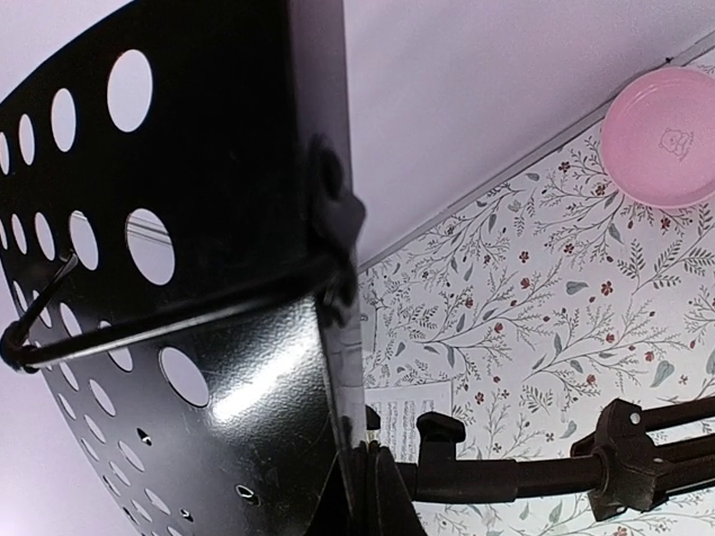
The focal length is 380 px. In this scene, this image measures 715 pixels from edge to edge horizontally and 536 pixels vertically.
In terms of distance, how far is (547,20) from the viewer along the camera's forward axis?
1.182 ft

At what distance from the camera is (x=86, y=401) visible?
0.564 ft

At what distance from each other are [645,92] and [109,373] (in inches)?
23.61

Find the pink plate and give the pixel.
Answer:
(667, 133)

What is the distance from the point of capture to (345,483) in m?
0.072

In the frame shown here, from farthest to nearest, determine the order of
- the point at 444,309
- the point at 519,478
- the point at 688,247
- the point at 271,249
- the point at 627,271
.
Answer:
the point at 444,309 → the point at 627,271 → the point at 688,247 → the point at 519,478 → the point at 271,249

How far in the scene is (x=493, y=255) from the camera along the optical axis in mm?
568

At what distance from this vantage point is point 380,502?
0.067 metres

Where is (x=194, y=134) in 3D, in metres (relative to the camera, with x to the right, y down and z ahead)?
(-0.032, -0.026, 0.067)

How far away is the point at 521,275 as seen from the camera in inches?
20.20

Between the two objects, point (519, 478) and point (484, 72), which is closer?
point (519, 478)

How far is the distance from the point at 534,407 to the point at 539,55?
0.454 m

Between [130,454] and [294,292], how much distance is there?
183mm

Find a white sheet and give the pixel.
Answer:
(408,420)

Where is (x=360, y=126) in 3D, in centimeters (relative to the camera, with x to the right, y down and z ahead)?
(0.5, -20.9, 54.3)

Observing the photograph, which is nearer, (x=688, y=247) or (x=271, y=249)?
(x=271, y=249)

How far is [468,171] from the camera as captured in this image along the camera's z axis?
0.616 meters

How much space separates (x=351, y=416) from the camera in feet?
0.278

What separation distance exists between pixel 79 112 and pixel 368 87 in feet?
1.492
